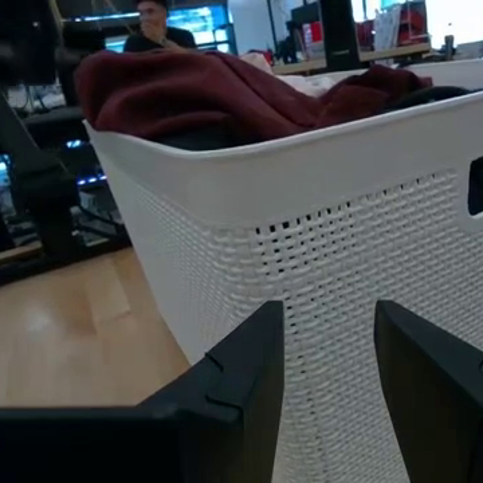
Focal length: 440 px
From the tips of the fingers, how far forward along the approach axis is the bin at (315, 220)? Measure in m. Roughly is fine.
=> 0.05
